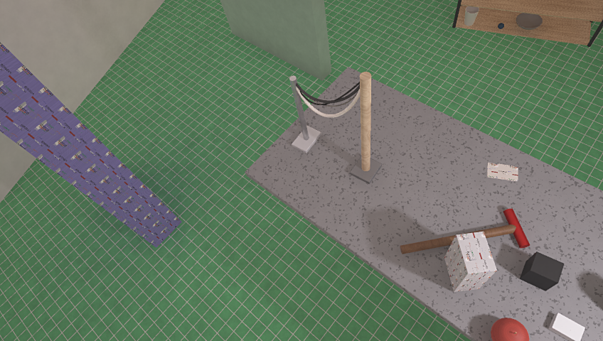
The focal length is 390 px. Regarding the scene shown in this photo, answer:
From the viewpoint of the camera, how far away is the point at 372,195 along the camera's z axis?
4.043ft

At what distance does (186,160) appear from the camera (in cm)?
240.5

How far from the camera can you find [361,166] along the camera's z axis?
127.4cm

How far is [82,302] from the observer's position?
2.033 metres

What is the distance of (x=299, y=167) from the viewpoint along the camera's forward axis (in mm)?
1323

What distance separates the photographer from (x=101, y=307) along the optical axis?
2.005m

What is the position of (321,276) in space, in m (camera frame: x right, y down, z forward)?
(0.099, 0.519, 1.925)

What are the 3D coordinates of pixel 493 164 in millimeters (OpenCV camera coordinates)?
(599, -19, 1227)

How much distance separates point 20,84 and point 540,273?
1.548m

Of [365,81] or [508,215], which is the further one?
[508,215]

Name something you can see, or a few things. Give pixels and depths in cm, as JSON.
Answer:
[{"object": "card", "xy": [502, 172], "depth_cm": 120.9}, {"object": "hammer", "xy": [489, 233], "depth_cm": 109.6}, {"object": "box", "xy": [469, 261], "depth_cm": 91.9}]

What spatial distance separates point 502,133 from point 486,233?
4.276 feet

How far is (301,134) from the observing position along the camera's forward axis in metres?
1.373

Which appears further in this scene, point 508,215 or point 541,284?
point 508,215

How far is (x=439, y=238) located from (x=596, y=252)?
0.405 m

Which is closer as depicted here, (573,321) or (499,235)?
(573,321)

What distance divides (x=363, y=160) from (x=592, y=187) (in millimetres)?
665

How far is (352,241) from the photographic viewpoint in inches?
45.88
